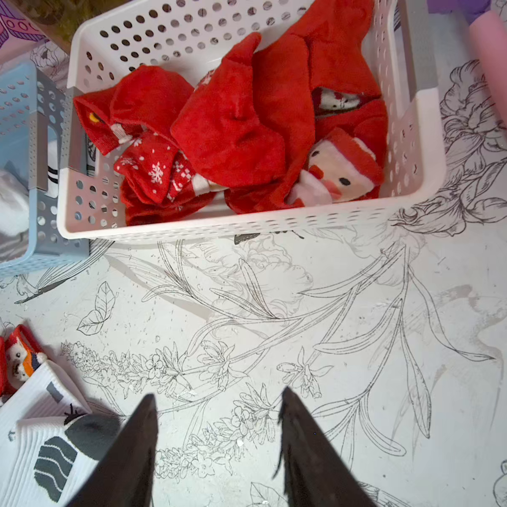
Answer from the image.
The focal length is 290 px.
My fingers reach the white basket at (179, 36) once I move 43 millimetres left, 140 millimetres up and 294 millimetres forward.
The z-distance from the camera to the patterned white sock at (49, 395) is 323 millimetres.
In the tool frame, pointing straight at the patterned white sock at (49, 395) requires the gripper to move down.
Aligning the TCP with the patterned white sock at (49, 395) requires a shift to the left.
